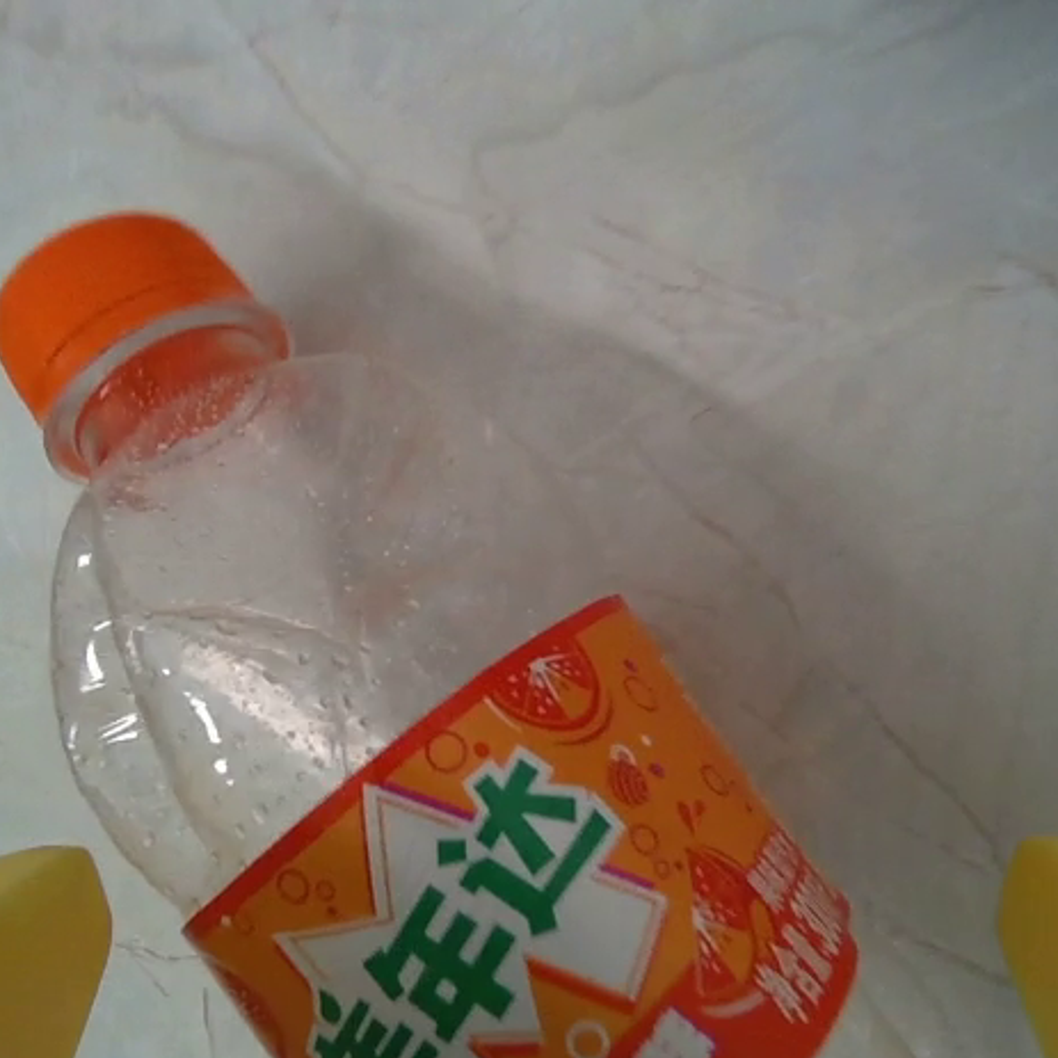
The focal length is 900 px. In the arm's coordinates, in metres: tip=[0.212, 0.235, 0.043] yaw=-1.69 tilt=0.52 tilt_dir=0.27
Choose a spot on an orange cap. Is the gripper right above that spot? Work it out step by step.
Orange cap: pixel (124, 298)
Spot straight below the gripper: (549, 889)
Offset right in the picture ~ -0.046 m
Offset up in the picture ~ 0.064 m
Picture right, in the arm's axes = (cos(yaw), sin(yaw)) = (cos(-1.69), sin(-1.69)) = (-0.119, -0.993)
Picture up, in the arm's axes = (-sin(yaw), cos(yaw)) = (0.993, -0.119)
Move = offset right * picture right + offset up * picture up = -0.046 * (-0.119, -0.993) + 0.064 * (0.993, -0.119) = (0.069, 0.038) m
Goal = tip + move = (0.212, 0.235) + (0.069, 0.038) = (0.281, 0.273) m
Distance to move = sqrt(0.069**2 + 0.038**2) = 0.079 m
Lined up (within 0.02 m)? 0.079 >= 0.02, so no
